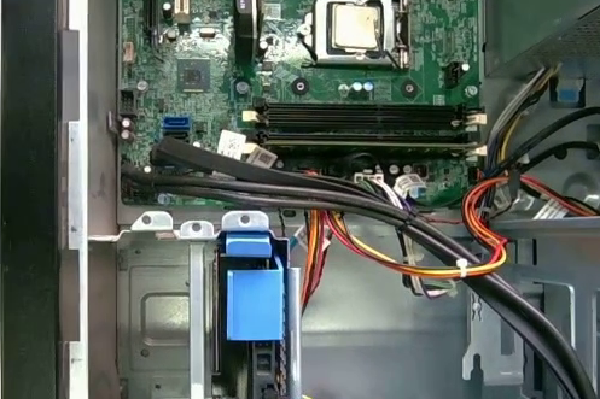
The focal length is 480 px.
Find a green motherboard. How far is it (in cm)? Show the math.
Location: (181, 71)
Edge pixels: (118, 51), (479, 51)
Size in the image = 479 − 118 = 361 px
True size ≈ 24.8 cm
Distance from the camera = focal length × true size / size in the image = 480 × 24.8 / 361 = 33.0 cm
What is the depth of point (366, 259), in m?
0.341
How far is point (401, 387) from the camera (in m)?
0.339
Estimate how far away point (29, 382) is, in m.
0.157
